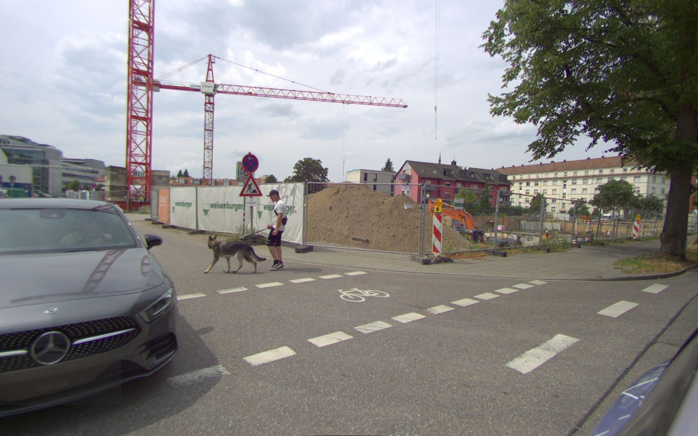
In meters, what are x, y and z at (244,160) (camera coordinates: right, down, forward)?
(-3.25, -1.68, 11.71)

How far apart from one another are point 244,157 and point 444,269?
7170 millimetres

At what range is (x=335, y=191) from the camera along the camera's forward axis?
57.0 ft

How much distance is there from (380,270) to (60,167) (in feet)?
274

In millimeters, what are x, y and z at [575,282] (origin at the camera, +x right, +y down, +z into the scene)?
(4879, 1390, 7617)

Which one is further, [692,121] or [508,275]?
[692,121]

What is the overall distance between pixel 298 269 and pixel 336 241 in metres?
4.87

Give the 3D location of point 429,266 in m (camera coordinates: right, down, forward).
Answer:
(2.02, 1.22, 8.62)

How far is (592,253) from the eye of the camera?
1307 centimetres

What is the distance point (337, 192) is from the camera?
1736 centimetres

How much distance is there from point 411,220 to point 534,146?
6788 millimetres

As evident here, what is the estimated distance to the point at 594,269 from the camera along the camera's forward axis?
29.9 ft

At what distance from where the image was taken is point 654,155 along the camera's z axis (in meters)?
12.3

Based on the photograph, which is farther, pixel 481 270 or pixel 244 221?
pixel 244 221

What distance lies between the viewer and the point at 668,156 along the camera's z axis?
12.5 meters

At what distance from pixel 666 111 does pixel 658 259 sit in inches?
215

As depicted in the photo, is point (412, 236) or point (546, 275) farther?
point (412, 236)

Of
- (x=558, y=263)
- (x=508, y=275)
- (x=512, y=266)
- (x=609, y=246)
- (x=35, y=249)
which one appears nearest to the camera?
(x=35, y=249)

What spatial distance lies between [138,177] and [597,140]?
39.9 metres

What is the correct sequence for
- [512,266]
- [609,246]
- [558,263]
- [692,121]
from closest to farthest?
[512,266] < [558,263] < [692,121] < [609,246]

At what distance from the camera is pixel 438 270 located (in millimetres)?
8221

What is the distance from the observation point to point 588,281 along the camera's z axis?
25.2 feet

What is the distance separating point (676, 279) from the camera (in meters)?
8.65
